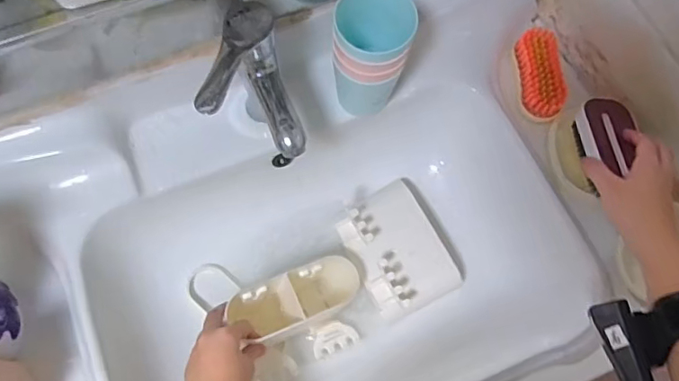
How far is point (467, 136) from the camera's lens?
0.67m

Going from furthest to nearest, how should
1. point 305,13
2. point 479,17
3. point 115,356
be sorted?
point 479,17
point 305,13
point 115,356

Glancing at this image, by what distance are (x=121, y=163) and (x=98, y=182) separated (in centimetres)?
3.3

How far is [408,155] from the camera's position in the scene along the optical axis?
0.70 m

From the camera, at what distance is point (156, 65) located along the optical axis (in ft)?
1.82

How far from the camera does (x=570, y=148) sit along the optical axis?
627 millimetres

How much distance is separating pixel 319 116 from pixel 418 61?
13.9 cm

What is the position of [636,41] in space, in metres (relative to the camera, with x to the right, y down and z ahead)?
(0.334, -0.168, 0.591)

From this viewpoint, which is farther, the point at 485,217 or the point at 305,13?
the point at 485,217

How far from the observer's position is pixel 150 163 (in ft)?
1.94

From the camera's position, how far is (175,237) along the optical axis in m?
0.61

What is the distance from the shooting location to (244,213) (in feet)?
2.16

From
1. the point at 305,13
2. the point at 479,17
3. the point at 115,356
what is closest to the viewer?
the point at 115,356

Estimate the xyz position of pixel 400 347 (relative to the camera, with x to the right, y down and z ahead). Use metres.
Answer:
(0.073, 0.188, 0.630)

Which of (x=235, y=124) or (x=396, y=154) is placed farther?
(x=396, y=154)

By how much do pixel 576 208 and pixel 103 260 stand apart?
52.9cm

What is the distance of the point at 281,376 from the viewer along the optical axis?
59.3cm

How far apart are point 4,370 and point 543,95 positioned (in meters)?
0.65

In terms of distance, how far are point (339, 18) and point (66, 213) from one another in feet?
1.19

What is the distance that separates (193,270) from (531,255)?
40.6 cm

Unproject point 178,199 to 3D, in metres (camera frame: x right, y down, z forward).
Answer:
(-0.188, 0.011, 0.607)

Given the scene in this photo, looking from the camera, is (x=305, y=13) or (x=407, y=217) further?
(x=407, y=217)

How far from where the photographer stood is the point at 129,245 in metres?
0.57
